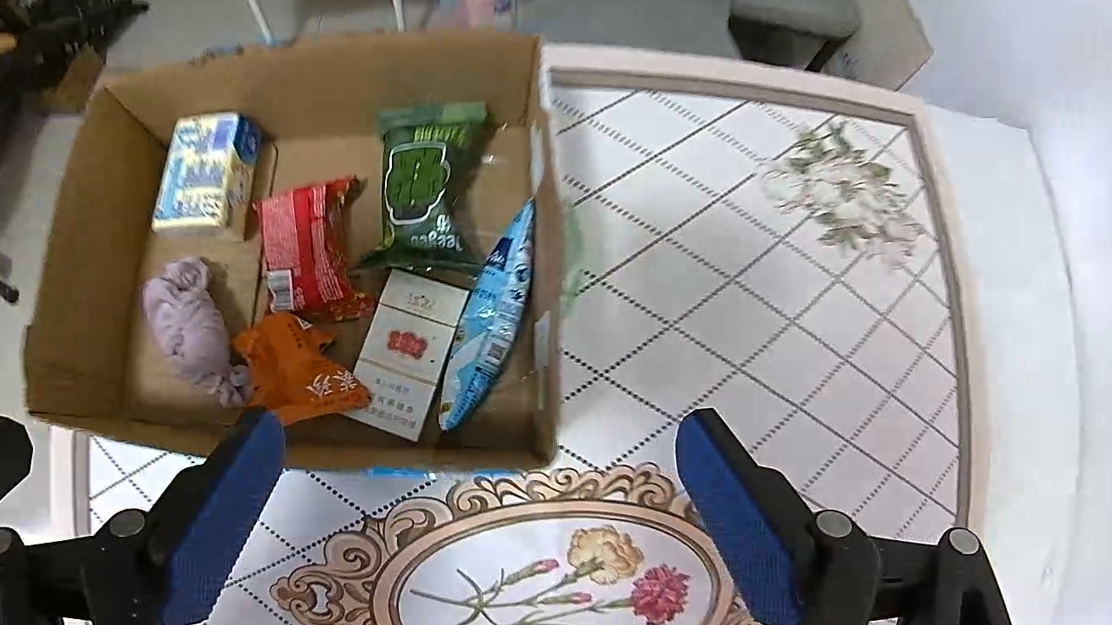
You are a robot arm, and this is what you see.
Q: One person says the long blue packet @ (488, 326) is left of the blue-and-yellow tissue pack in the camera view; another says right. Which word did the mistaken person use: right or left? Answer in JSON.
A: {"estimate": "left"}
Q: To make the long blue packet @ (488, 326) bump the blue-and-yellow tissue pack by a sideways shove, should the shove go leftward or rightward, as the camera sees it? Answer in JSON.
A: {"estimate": "leftward"}
